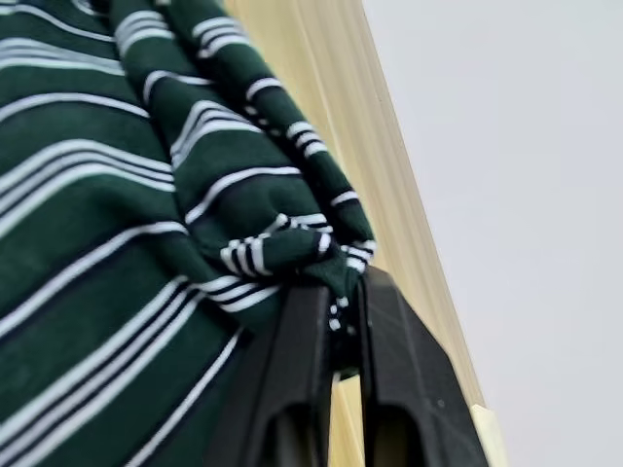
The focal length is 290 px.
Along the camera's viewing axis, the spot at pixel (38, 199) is 3 inches out.
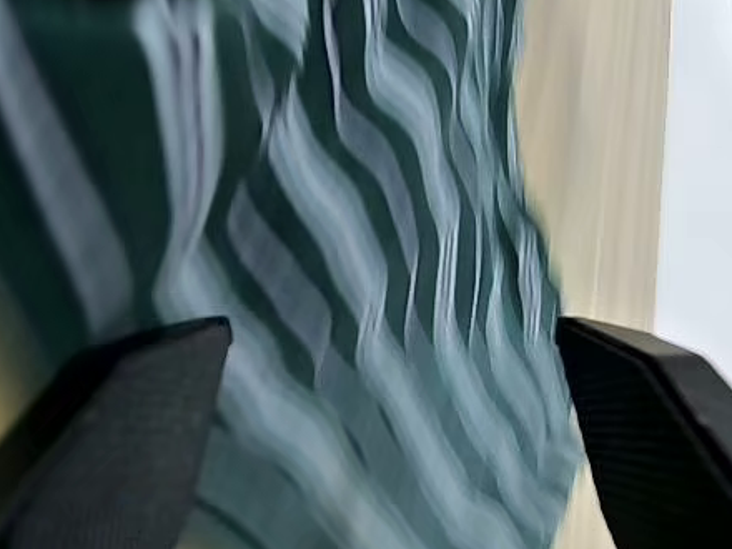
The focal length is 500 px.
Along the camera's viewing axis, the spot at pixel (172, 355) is 3 inches out.
